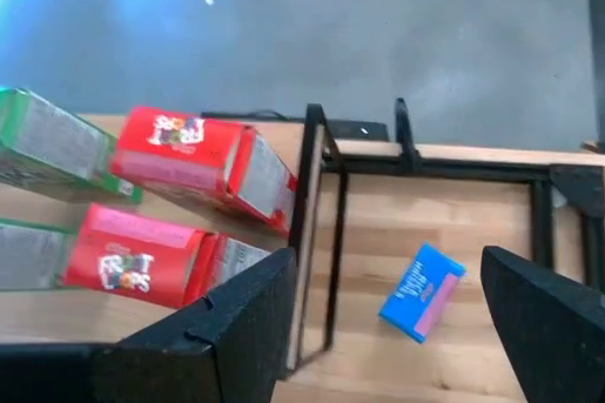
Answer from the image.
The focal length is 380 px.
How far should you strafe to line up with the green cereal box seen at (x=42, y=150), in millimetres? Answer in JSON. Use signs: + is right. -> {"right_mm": -207}
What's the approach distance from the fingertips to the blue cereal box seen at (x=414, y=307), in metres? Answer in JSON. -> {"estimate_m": 0.158}
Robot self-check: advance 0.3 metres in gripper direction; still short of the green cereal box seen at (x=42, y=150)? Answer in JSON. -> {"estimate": false}
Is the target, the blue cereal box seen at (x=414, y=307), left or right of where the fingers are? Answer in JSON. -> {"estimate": "right"}
